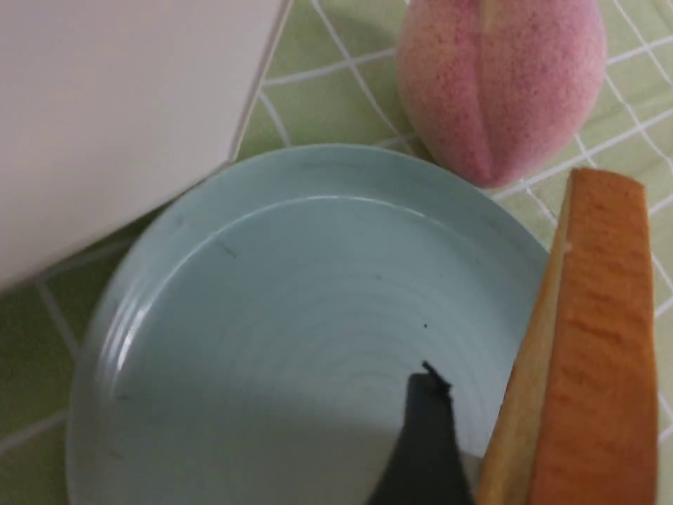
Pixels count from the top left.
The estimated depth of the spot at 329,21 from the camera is 0.276 m.
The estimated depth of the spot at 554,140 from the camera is 0.236 m.
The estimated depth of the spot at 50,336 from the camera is 0.182 m.
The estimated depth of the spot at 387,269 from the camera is 0.241 m.
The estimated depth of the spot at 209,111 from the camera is 0.156 m.
